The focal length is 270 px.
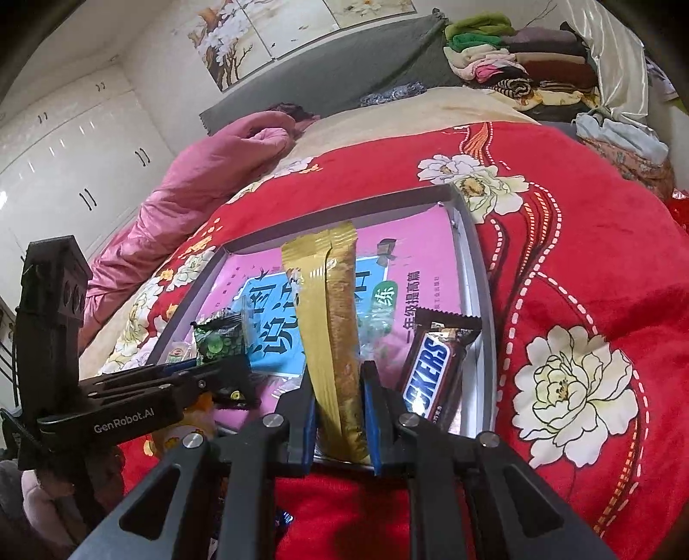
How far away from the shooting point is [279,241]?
307mm

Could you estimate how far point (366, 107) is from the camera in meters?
1.309

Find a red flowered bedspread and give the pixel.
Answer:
[581,266]

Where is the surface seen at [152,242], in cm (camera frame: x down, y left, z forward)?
(-16.9, 54.0, 60.2)

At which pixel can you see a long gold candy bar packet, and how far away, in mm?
(336, 328), 89 mm

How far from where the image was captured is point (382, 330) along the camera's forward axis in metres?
0.172

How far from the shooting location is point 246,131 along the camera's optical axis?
0.948 meters

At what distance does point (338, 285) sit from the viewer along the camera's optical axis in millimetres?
91

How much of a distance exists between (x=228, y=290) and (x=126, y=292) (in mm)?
601

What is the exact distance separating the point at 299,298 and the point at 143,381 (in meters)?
0.154

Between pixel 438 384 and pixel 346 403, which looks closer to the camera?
pixel 346 403

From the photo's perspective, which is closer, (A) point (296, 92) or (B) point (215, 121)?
(A) point (296, 92)

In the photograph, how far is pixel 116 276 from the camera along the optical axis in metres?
0.572

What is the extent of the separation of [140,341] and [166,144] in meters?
2.903

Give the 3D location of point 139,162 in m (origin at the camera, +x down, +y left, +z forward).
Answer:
(-1.387, 2.014, 1.785)

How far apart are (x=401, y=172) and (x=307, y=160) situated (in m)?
0.315

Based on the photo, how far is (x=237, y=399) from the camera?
6.61 inches

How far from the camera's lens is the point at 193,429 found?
0.127 metres

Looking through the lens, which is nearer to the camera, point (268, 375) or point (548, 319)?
point (548, 319)

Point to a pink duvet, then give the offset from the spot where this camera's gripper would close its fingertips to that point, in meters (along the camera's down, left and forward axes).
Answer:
[207,180], offset (-0.400, 0.403, 0.534)
